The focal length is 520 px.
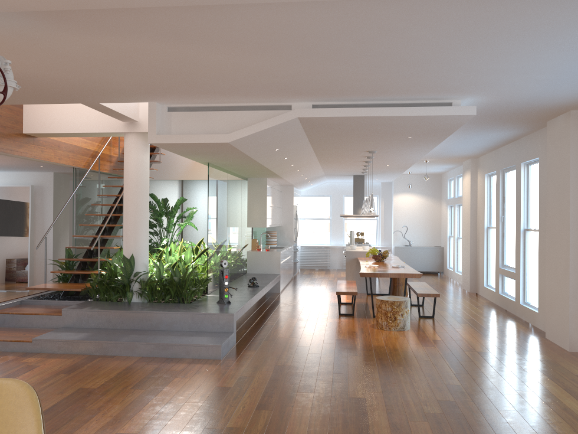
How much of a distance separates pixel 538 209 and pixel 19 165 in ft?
27.1

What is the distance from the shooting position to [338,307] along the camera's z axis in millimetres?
8638

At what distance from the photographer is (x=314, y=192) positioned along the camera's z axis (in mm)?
15363

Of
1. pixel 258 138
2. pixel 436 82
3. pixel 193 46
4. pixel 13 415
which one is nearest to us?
pixel 13 415

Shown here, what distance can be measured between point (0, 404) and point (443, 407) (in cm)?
314

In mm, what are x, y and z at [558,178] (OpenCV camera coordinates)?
(3193, -455, 6199)

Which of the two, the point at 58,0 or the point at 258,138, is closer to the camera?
the point at 58,0

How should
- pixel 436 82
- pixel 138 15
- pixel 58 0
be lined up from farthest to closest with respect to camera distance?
pixel 436 82
pixel 138 15
pixel 58 0

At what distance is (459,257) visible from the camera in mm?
12506

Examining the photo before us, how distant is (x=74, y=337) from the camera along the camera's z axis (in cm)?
573

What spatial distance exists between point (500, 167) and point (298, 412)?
21.5 ft

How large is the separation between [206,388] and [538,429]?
260cm

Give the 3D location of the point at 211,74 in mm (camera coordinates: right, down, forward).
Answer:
(-666, -1226, 4495)

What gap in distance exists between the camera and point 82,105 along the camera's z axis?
22.6ft

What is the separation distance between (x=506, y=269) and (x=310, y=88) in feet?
17.8

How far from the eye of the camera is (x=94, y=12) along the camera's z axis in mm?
3164

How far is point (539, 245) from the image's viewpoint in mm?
7105

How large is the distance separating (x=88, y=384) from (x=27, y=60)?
276cm

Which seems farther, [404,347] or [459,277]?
[459,277]

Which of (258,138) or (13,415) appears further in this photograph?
(258,138)

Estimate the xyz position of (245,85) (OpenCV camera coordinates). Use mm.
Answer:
(-409, -1224, 4867)

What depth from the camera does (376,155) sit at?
28.5 feet

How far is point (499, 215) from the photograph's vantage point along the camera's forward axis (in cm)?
897
